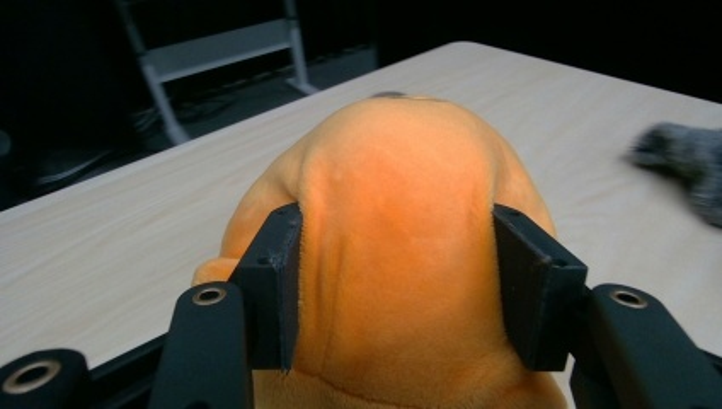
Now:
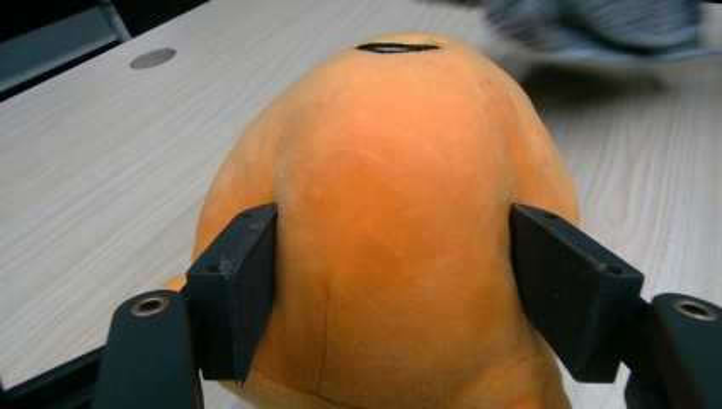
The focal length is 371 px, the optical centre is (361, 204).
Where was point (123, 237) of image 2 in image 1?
hidden
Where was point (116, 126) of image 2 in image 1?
hidden
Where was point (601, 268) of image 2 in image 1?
on the gripper
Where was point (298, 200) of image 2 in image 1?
moved
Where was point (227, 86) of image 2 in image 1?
hidden
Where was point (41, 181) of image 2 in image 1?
hidden
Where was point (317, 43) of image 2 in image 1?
[543, 121]
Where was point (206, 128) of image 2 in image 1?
hidden
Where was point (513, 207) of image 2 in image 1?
on the gripper
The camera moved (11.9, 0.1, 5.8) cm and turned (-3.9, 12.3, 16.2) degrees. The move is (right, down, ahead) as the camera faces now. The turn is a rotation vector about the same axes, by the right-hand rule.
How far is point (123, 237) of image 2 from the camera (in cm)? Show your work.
Same point in image 1: hidden, so can't triangulate
Depth by eye ≈ 21.7 cm
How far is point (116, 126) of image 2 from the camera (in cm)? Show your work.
Same point in image 1: hidden, so can't triangulate
Depth by eye ≈ 30.8 cm
